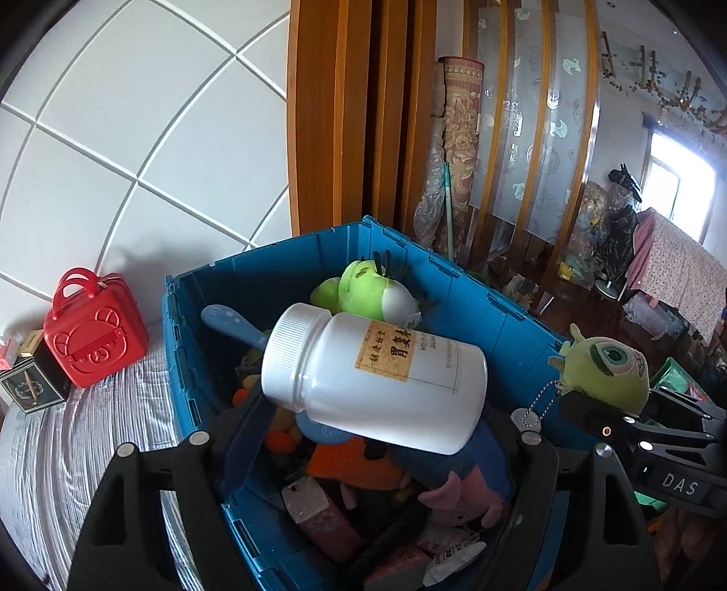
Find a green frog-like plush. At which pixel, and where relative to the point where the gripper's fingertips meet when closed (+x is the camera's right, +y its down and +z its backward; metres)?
[373,291], offset (0.015, -0.058, -0.271)

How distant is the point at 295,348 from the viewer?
3.61 inches

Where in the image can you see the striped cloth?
[91,455]

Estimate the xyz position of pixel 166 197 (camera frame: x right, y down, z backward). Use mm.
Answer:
(-533, -299, -579)

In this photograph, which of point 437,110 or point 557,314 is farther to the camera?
point 557,314

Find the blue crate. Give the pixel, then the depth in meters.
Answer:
[500, 314], 0.357 meters

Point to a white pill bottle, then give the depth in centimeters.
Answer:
(377,382), 8.7 centimeters

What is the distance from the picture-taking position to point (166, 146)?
502mm

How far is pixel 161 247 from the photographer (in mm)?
637

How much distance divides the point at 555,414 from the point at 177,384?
47.3 centimetres

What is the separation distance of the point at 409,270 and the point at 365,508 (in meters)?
0.384

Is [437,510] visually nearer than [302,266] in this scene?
Yes

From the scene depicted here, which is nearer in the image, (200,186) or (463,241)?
(200,186)

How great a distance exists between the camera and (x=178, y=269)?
2.325ft

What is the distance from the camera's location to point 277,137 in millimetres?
692

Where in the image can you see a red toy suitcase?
(93, 337)

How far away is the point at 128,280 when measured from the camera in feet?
1.972

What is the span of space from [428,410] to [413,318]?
1.089 ft

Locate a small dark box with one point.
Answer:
(30, 387)

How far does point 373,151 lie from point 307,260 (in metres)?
0.505

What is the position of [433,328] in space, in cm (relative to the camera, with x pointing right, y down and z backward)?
(12.2, 3.5, -47.3)

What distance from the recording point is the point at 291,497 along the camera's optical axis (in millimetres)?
284

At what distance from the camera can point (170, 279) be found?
36.5 cm
